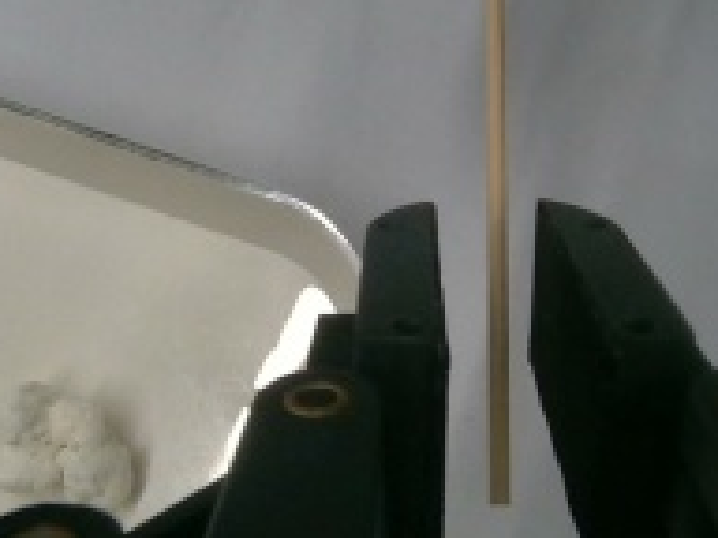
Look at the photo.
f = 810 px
Can you tell how far the surface at <293, 39> is from the camera (inches)?

7.1 inches

What is the depth value of the surface at <566, 54> (inches)?

6.7 inches

Distance from camera: which is greater, the surface at <181, 169> or the surface at <342, 28>?

the surface at <342, 28>

